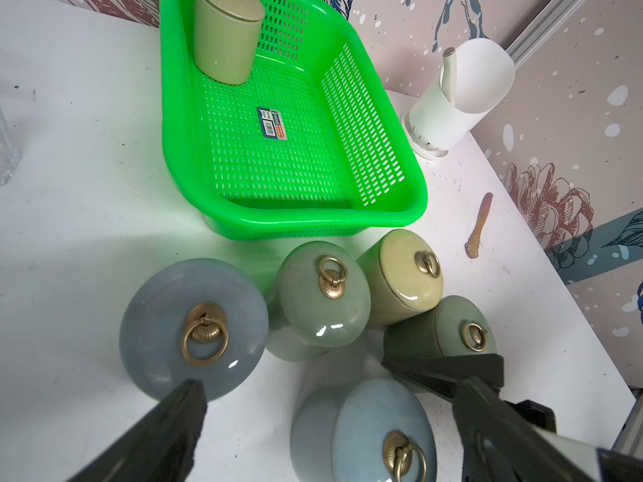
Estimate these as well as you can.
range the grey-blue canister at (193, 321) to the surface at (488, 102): 55cm.
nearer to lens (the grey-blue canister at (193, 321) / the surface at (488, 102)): The grey-blue canister at (193, 321).
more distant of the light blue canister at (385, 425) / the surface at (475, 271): The surface at (475, 271).
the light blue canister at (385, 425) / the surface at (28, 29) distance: 49cm.
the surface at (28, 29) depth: 29cm.
